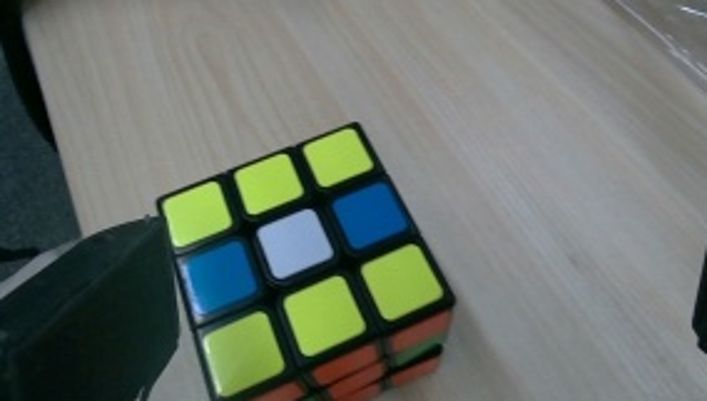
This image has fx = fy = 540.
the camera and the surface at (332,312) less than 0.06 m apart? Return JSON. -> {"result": false}
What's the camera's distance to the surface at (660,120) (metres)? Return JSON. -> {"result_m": 0.204}
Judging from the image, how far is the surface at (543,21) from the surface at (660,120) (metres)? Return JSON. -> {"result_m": 0.069}
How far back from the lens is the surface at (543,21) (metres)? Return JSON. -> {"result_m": 0.236}
